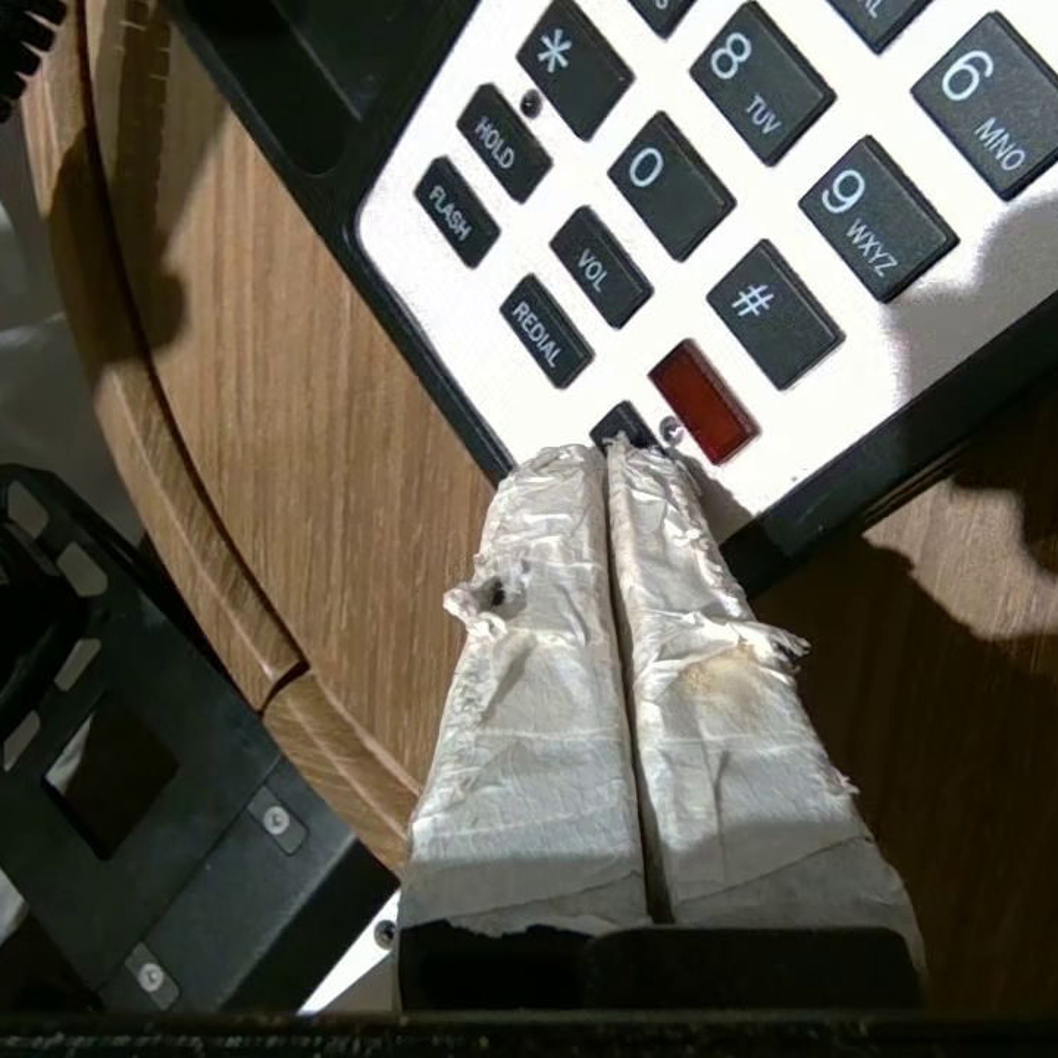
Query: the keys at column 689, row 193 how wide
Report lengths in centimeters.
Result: about 1.1 cm
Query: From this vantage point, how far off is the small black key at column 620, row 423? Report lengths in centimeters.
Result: about 14.0 cm
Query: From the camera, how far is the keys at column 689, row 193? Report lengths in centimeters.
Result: about 12.8 cm
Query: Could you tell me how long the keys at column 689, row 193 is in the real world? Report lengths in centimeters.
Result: about 1.7 cm
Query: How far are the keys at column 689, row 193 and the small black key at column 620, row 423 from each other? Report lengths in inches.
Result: about 1.3 in
